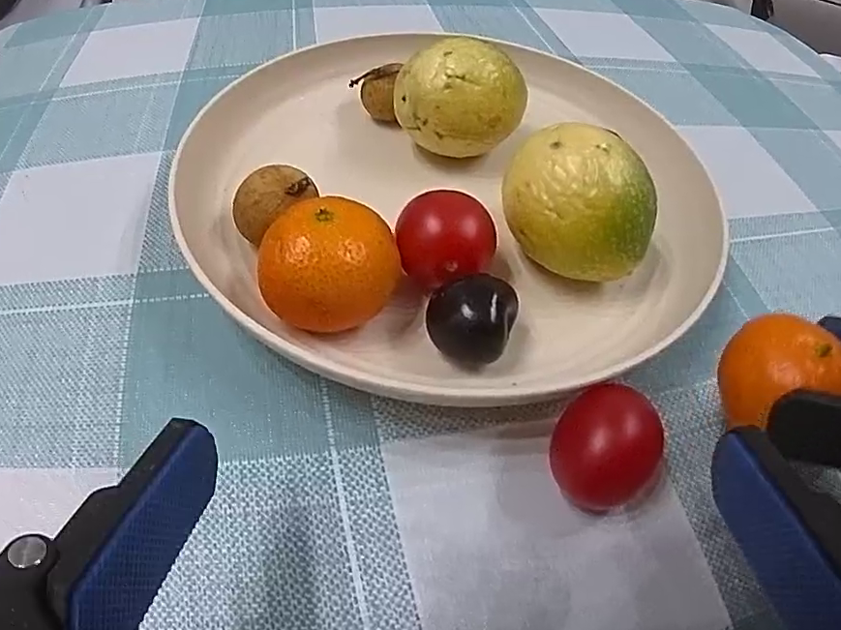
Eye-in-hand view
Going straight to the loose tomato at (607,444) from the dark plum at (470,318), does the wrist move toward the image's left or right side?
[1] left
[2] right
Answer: [2] right
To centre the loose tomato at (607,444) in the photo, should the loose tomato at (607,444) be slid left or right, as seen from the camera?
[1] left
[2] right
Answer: [1] left
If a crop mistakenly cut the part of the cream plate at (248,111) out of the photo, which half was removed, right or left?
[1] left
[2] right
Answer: [1] left
